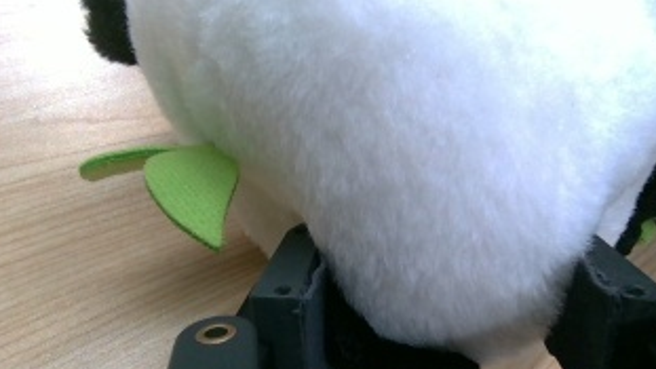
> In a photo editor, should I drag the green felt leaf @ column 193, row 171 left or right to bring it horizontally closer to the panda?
right
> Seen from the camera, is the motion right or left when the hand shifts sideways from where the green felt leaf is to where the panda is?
right
